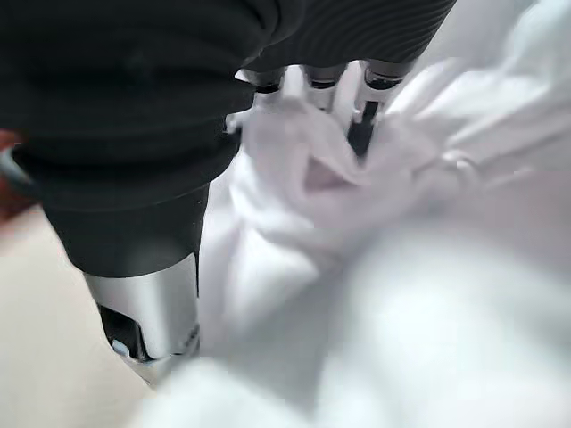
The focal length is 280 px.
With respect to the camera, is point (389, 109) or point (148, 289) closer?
point (148, 289)

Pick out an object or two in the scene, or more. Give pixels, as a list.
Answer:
- white cloth (428, 268)

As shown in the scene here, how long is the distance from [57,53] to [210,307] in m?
0.130

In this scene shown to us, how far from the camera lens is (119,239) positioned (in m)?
0.064

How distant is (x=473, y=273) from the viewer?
13.8cm

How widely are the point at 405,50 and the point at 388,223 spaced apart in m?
0.087

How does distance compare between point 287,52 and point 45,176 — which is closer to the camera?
point 45,176

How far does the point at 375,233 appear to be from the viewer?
15.4cm

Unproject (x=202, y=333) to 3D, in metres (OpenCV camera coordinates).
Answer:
(-0.036, 0.054, 0.144)

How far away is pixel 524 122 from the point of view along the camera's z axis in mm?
152

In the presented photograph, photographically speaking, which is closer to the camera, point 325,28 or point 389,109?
point 325,28

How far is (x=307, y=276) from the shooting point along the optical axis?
0.486 ft

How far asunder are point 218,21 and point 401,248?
0.443ft

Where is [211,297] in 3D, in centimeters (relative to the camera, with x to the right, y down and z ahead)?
(-3.3, 3.8, 15.3)

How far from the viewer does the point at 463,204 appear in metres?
0.151

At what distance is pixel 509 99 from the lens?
0.498 ft

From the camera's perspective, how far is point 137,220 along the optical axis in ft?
0.208

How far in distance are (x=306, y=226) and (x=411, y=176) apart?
6.5cm
